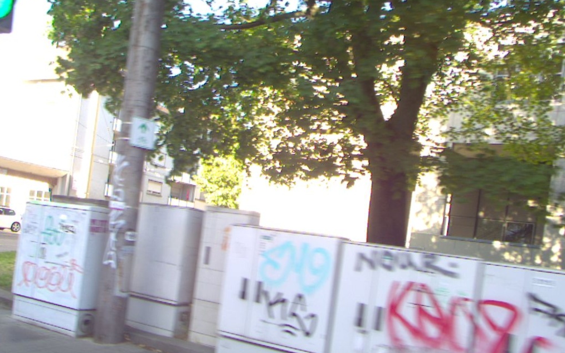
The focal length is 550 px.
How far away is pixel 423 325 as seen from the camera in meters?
4.43

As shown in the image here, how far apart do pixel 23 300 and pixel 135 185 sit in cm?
204

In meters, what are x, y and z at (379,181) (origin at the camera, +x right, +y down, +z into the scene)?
(1.59, 0.10, 9.32)

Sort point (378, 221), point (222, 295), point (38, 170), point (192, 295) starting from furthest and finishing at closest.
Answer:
1. point (38, 170)
2. point (378, 221)
3. point (192, 295)
4. point (222, 295)

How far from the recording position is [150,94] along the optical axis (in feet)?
19.5

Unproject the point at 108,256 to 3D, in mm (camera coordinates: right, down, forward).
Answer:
(-1856, 816, 5695)

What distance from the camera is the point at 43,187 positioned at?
151ft

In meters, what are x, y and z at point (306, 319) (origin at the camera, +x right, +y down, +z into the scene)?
(0.21, 1.25, 4.88)

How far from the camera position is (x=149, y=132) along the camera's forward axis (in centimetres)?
591

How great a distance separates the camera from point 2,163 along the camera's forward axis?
39.8m

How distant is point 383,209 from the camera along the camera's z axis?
930 centimetres

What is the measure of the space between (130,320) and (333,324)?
8.88 feet

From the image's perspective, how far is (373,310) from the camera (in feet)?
15.2

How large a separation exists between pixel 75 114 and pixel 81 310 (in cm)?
4293

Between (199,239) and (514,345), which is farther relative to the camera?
(199,239)

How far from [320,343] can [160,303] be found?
2.20 m

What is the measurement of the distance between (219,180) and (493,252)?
18433mm

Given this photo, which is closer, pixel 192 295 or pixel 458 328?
pixel 458 328

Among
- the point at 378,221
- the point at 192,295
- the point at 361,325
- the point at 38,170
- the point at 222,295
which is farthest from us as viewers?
the point at 38,170

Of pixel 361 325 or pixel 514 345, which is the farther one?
pixel 361 325

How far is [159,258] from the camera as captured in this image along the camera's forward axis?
20.3ft

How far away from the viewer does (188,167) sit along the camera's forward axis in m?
10.3

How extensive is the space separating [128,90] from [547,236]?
67.6 ft
